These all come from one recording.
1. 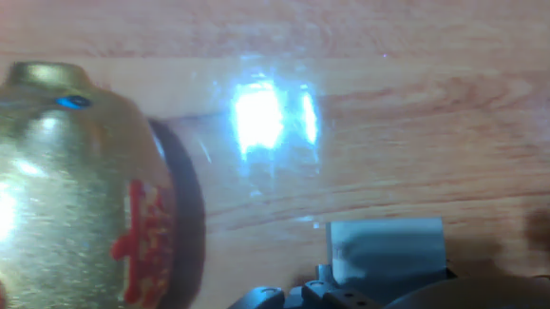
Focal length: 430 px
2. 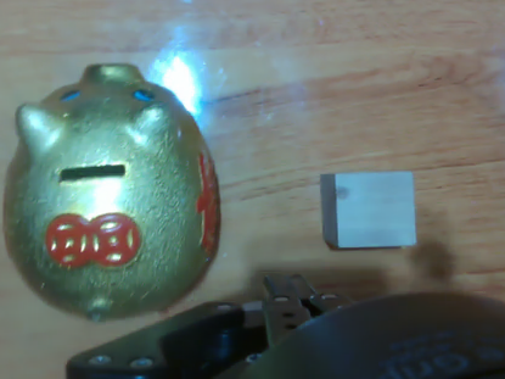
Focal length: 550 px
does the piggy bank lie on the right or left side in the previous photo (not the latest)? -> left
